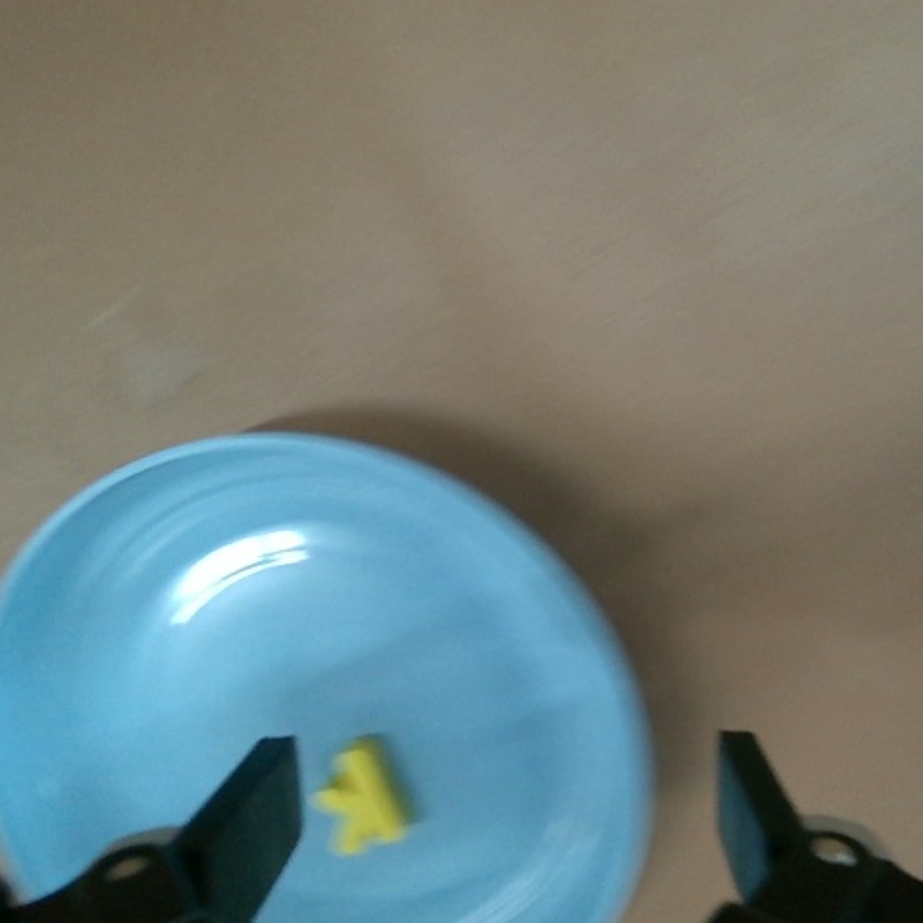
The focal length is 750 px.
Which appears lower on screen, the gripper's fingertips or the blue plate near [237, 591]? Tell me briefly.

In the image, the gripper's fingertips appear lower than the blue plate near [237, 591].

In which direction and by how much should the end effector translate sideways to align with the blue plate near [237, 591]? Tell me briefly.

3.4 in to the left, approximately.

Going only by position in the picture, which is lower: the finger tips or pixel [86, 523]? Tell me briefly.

In the picture, the finger tips appear lower than pixel [86, 523].

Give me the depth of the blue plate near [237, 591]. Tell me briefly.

Close to 8.8 in.

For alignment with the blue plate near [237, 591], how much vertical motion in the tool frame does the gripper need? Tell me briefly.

A correction of 0.8 in up.

